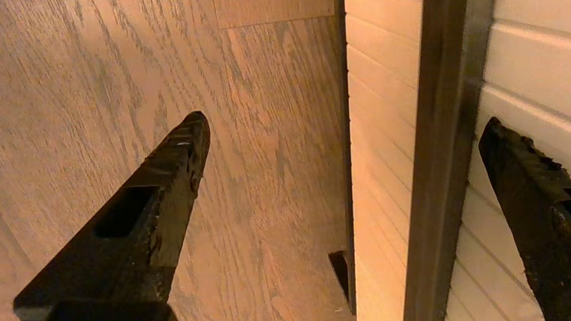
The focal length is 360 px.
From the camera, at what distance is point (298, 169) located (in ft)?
1.511

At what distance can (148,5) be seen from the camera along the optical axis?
1.115ft

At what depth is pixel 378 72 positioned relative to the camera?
8.66 inches

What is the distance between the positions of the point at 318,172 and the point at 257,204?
90 millimetres

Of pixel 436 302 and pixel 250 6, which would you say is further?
pixel 250 6

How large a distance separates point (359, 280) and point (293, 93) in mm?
216

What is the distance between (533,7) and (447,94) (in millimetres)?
38

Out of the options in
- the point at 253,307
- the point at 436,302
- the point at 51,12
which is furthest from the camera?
the point at 253,307

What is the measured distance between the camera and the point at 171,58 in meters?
0.367

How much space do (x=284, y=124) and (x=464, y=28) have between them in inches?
12.45

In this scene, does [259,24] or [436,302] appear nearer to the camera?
[436,302]

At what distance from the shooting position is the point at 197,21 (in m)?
0.354

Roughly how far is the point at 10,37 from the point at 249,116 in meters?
0.225

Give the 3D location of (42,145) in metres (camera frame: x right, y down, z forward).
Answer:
(-0.245, -0.016, 0.384)

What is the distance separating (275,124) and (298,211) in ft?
0.441

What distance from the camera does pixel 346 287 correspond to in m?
0.479

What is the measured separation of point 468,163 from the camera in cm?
14.1

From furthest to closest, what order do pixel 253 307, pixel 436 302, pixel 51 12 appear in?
1. pixel 253 307
2. pixel 51 12
3. pixel 436 302

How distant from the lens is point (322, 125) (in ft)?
1.437

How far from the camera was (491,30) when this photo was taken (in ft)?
0.387

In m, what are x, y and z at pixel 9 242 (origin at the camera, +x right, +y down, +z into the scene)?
(-0.307, 0.091, 0.427)

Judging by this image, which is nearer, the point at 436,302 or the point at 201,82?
the point at 436,302

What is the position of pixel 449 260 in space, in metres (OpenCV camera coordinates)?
(0.079, 0.048, 0.169)
